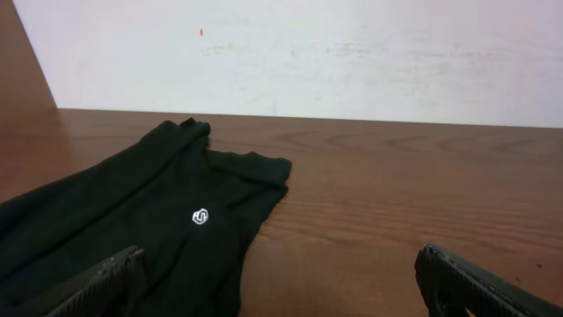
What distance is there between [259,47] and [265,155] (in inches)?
8.74

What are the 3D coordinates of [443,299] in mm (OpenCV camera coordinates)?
(47, 41, 83)

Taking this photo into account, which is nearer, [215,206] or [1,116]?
[215,206]

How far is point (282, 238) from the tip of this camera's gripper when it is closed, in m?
0.237

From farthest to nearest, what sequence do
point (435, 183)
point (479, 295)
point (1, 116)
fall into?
point (1, 116) > point (435, 183) > point (479, 295)

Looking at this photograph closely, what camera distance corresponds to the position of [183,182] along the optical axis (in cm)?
40.5

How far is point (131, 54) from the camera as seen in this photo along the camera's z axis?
57.4cm

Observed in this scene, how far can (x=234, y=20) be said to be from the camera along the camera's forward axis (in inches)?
20.92

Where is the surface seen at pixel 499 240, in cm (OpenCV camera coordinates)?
(25.1, 9.5, 33.0)

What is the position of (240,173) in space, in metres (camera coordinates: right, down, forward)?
(-0.062, 0.021, 0.407)

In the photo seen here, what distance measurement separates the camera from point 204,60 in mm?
571

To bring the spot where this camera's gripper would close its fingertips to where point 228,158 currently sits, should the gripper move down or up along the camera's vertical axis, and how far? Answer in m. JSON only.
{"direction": "up", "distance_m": 0.035}

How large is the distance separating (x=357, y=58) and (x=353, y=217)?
0.336m

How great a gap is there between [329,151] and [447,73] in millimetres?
295

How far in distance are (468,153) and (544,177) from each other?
0.108 metres

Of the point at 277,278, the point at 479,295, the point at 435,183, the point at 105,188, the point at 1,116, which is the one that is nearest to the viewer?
the point at 479,295

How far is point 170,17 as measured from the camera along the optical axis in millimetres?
535

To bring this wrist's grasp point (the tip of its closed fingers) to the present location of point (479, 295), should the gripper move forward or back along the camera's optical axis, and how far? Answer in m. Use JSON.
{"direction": "back", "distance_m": 0.029}

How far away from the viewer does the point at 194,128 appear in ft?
1.688

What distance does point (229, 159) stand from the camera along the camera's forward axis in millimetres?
445

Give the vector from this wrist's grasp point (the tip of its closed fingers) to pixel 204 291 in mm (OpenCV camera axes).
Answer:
(-68, 82, 153)

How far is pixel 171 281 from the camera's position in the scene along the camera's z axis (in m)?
0.253

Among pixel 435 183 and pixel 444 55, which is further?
pixel 444 55

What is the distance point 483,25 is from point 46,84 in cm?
89.2

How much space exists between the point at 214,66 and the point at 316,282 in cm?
46.2

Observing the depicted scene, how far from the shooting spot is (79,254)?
0.965ft

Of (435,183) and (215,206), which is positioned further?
(435,183)
